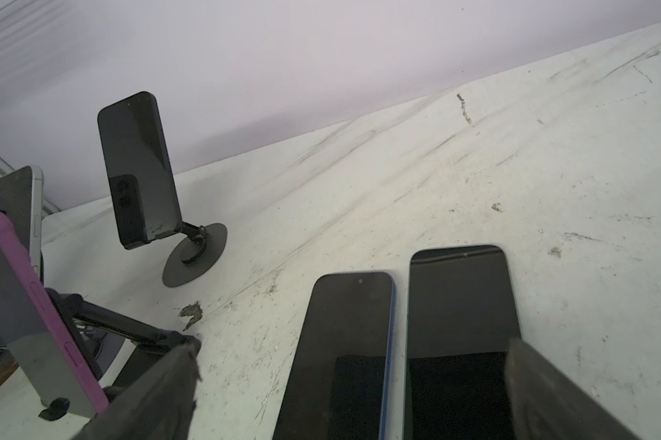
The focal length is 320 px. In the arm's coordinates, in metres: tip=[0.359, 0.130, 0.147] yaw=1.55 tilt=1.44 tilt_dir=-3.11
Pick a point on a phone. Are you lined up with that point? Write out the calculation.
Phone: pixel (327, 434)
Going straight down, the gripper lands: below the picture
Gap right in the picture ≈ -0.060 m
Gap up in the picture ≈ 0.027 m
Picture right, in the arm's axes = (cos(yaw), sin(yaw)) = (cos(1.55), sin(1.55)) = (0.021, 1.000)
Picture up, in the arm's axes = (-sin(yaw), cos(yaw)) = (-1.000, 0.021)
Move = gap right × picture right + gap up × picture up = -0.060 × (0.021, 1.000) + 0.027 × (-1.000, 0.021) = (-0.028, -0.059) m
Target = tip + move = (0.359, 0.130) + (-0.028, -0.059) = (0.331, 0.071) m
Distance to move = √((-0.028)² + (-0.059)²) = 0.065 m
Lined up (within 0.02 m)? 0.065 ≥ 0.02, so no
